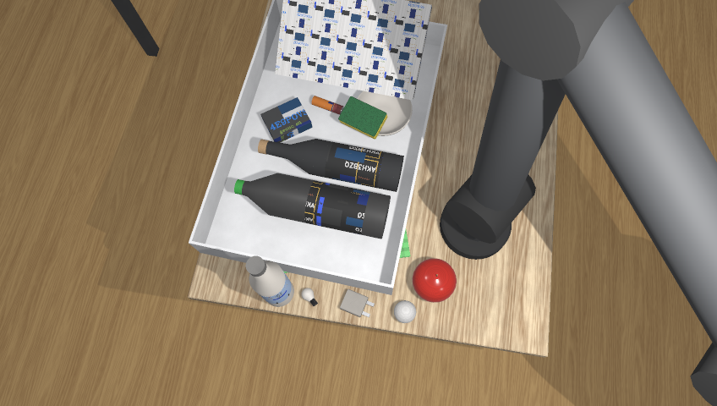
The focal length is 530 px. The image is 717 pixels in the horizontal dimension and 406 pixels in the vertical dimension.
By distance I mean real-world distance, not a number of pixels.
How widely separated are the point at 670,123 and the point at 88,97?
233.4 centimetres

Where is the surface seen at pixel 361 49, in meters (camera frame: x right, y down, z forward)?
(0.006, -0.315, 1.087)

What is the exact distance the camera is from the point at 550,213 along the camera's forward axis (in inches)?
43.09

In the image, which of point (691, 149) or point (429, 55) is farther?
point (429, 55)

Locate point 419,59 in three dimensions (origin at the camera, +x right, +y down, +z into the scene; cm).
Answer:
(12.5, -29.2, 107.6)

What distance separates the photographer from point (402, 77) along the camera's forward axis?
109.2 centimetres

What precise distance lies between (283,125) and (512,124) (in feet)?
2.028

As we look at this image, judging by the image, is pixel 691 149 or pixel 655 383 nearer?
pixel 691 149

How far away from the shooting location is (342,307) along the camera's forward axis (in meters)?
1.023

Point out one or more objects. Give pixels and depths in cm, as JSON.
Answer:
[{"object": "box", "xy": [354, 43], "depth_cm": 108.5}, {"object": "bottle", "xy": [340, 161], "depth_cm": 106.2}, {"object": "ball", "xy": [404, 311], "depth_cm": 99.1}]

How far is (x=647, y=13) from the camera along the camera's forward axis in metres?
2.349

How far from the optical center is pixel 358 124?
3.627ft

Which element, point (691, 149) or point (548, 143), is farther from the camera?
point (548, 143)

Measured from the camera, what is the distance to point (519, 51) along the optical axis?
505mm

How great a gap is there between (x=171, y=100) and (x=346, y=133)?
136.5 centimetres

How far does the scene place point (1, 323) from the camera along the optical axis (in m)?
1.948

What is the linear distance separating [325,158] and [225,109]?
1.306 metres

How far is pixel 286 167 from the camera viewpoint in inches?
44.91
